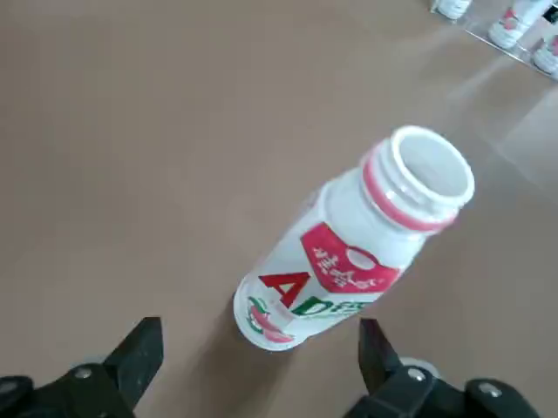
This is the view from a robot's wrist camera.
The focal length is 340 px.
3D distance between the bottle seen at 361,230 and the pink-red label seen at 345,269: 2.2 cm
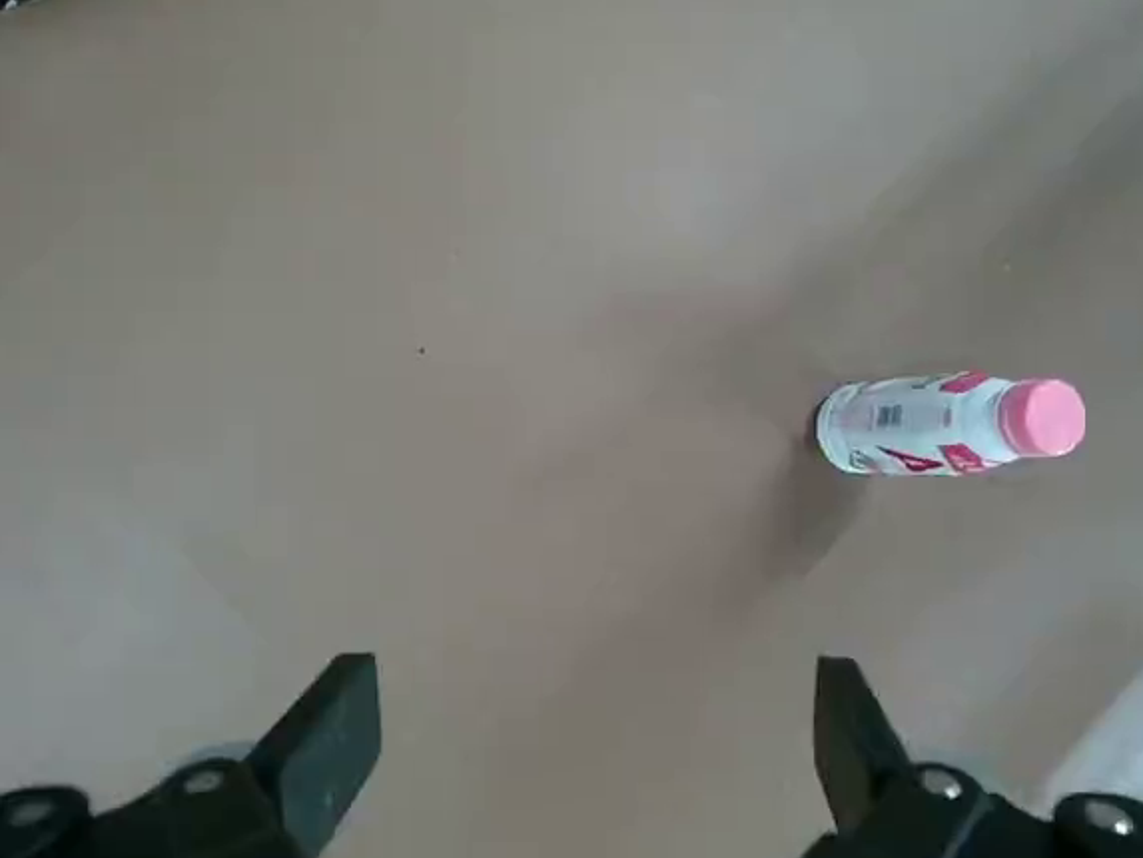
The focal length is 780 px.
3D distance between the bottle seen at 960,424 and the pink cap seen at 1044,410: 4.8 cm
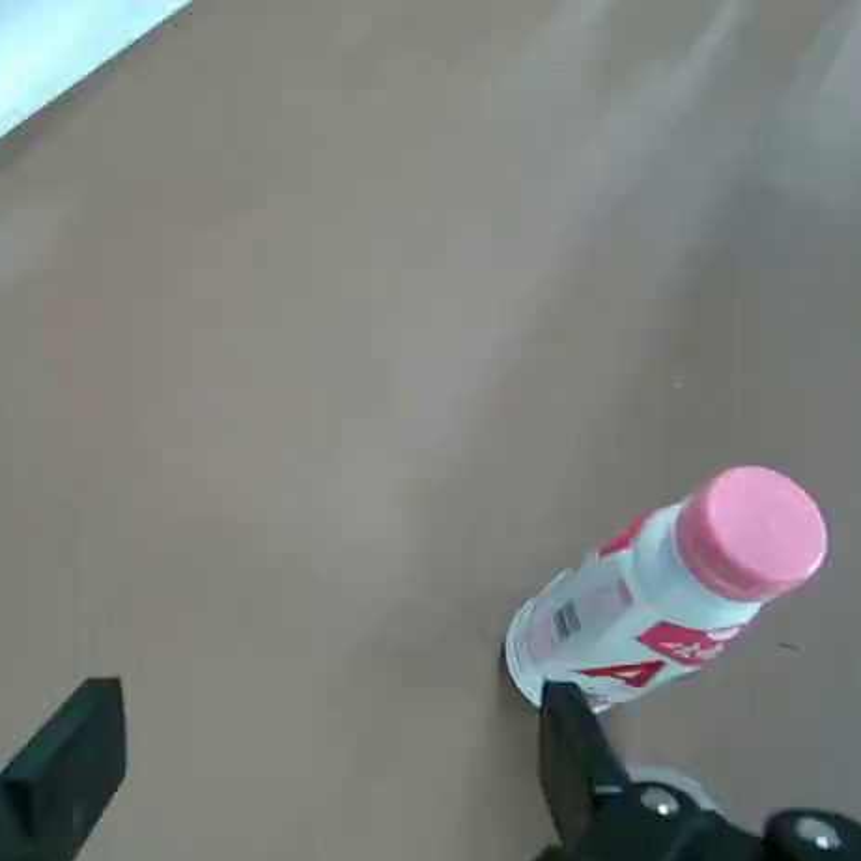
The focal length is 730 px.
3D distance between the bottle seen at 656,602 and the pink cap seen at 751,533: 4.6 cm
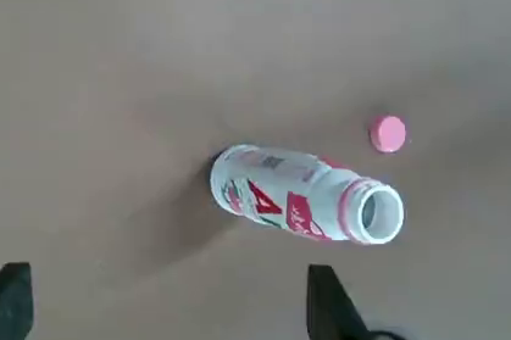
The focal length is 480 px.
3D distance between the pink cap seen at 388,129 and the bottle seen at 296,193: 24.4 cm
